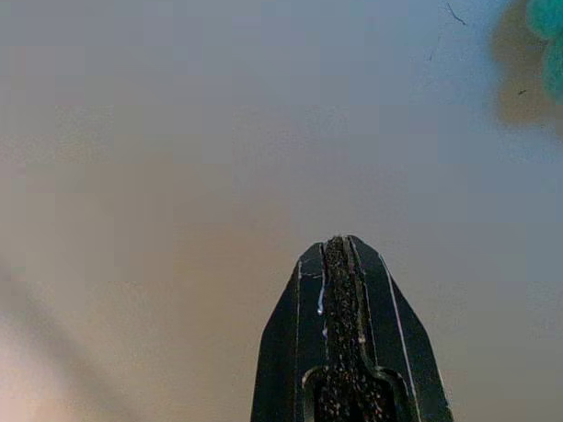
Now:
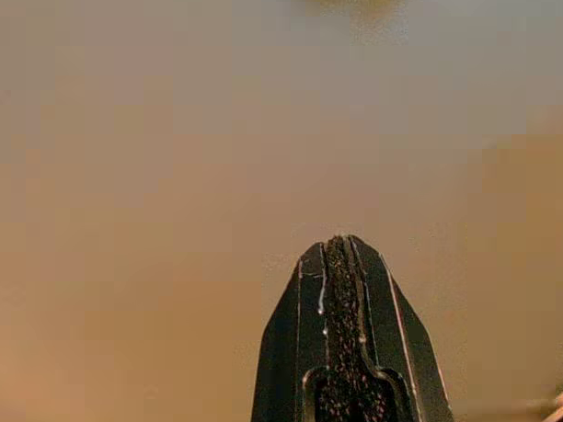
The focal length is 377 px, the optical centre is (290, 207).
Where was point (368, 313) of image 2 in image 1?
on the gripper
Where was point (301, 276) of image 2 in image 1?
on the gripper
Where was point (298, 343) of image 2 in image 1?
on the gripper
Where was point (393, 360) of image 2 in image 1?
on the gripper
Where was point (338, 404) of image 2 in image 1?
on the gripper
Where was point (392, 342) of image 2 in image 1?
on the gripper
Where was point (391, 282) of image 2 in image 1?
on the gripper
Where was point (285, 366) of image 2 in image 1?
on the gripper
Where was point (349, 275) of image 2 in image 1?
on the gripper
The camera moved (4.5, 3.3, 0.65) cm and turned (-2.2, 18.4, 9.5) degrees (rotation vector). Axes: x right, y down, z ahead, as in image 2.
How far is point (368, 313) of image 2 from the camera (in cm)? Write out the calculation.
Match in image 1: it moves with the camera, so can't triangulate
Depth: about 7.5 cm
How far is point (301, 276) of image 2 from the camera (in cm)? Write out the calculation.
Match in image 1: it moves with the camera, so can't triangulate
Depth: about 8.4 cm
